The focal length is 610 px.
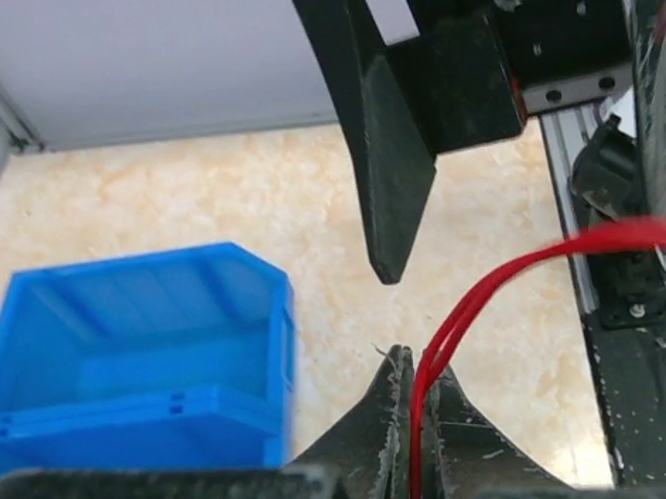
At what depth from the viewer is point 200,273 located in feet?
1.906

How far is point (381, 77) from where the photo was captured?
0.226 metres

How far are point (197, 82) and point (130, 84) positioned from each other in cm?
8.9

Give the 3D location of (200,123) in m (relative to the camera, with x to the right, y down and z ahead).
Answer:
(-0.181, -0.174, 0.894)

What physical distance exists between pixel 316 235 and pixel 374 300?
0.114m

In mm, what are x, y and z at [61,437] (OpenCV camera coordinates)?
(-205, 144, 488)

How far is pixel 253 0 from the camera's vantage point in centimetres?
76.6

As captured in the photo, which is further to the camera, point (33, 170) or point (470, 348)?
point (33, 170)

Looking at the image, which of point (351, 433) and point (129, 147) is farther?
point (129, 147)

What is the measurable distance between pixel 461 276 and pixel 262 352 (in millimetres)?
216

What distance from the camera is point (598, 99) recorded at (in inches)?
8.86

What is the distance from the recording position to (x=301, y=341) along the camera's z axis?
0.617 metres

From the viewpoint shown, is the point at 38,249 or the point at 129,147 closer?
the point at 38,249

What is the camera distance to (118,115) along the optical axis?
0.918 meters

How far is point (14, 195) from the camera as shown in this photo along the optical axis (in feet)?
2.768

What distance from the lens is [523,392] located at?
53.3 cm

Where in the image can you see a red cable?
(472,300)

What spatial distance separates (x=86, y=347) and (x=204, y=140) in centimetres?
31.6
